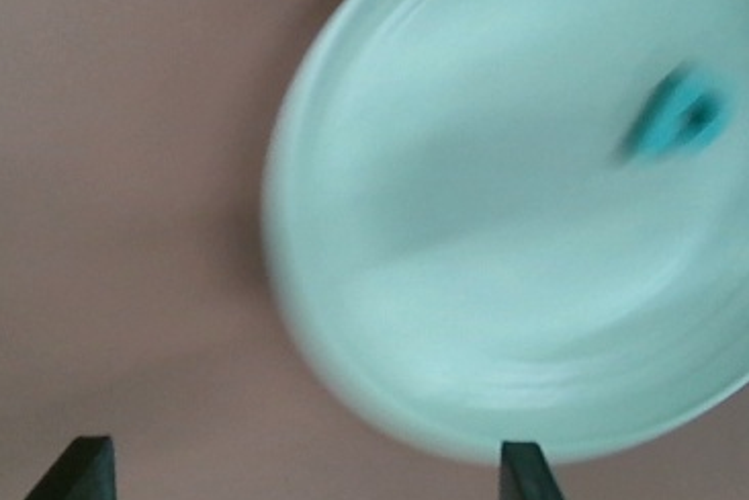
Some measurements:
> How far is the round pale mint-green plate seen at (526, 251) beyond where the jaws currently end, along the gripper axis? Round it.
0.11 m.
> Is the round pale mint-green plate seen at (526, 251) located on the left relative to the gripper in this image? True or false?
False.
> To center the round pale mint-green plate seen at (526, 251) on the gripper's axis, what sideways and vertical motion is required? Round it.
Right: 0.07 m / up: 0.02 m.
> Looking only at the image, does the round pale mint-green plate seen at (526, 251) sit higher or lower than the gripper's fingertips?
Higher.
